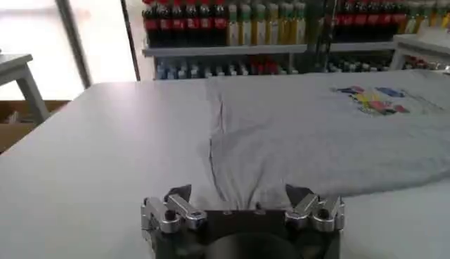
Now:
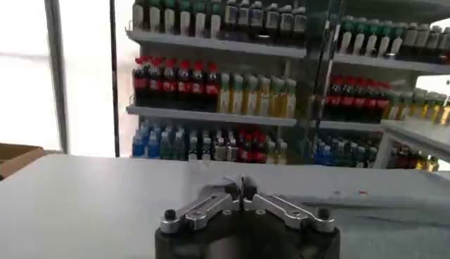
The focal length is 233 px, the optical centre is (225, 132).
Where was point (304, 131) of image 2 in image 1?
[315, 57]
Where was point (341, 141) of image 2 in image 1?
[353, 64]
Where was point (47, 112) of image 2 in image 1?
[69, 68]
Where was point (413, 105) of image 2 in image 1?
[434, 16]
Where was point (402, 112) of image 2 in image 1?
[420, 25]
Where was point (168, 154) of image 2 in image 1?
hidden
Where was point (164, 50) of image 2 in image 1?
out of view
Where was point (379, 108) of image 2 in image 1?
[394, 24]
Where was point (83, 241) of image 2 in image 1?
[144, 123]
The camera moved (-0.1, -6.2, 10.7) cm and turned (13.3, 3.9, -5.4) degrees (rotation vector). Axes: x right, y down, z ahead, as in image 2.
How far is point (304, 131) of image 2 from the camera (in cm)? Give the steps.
Same point in image 1: (315, 57)
Lens distortion: small
Corrected for the turn = (315, 57) rotated by (-13.3, -3.9, 5.4) degrees = (298, 122)
Shift in y = 122 - 131 = -9 px, too small to triangulate
Depth by eye ≈ 120.3 cm
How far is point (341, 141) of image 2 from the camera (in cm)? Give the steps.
Same point in image 1: (353, 64)
Lens distortion: small
Corrected for the turn = (353, 64) rotated by (-13.3, -3.9, 5.4) degrees = (332, 132)
Shift in x = 332 - 341 = -9 px, too small to triangulate
Depth by eye ≈ 140.0 cm
